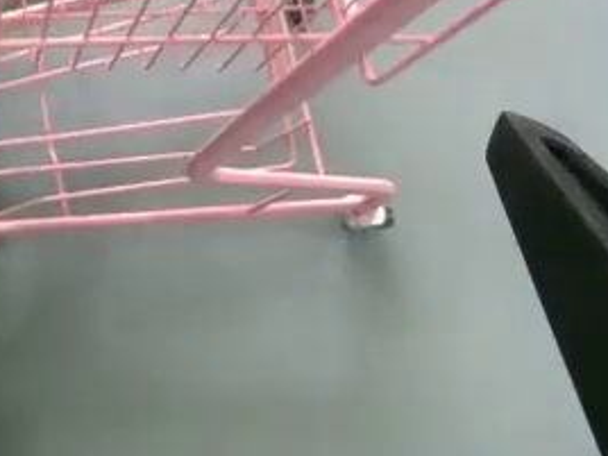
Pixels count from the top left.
* **distance from camera to pixel (595,3):** 53 inches.
* **distance from camera to pixel (432,400):** 46 inches.
* **pixel (373,407) distance to camera:** 45 inches.
* **farthest of pixel (12,330) and pixel (434,241):** Pixel (434,241).
